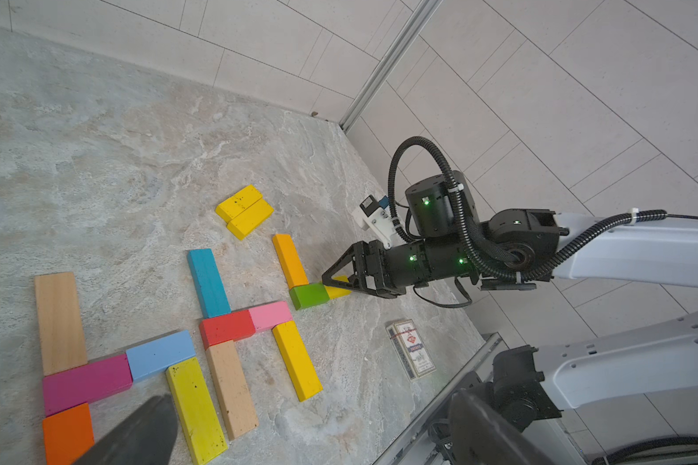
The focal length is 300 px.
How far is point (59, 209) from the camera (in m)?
0.33
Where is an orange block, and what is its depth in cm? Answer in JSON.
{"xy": [68, 430], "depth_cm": 23.0}
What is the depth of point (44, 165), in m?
0.34
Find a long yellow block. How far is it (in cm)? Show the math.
Pixel: (286, 252)
Endpoints: (280, 234), (299, 285)
Size in pixels = √((299 − 280)² + (285 − 234)²) = 54 px
Actual size ≈ 8.7 cm
Distance from the camera = focal length × actual size ÷ size in pixels = 300 × 8.7 ÷ 54 = 48.3 cm
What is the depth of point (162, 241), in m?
0.38
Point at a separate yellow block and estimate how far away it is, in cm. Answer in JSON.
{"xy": [242, 200], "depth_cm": 47.4}
